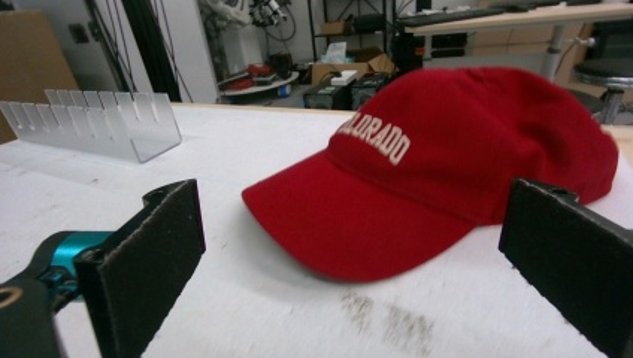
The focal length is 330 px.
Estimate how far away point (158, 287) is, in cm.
7.3
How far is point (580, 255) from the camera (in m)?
0.070
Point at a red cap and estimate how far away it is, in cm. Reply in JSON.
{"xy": [372, 205], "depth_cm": 21.6}
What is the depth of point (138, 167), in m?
0.372
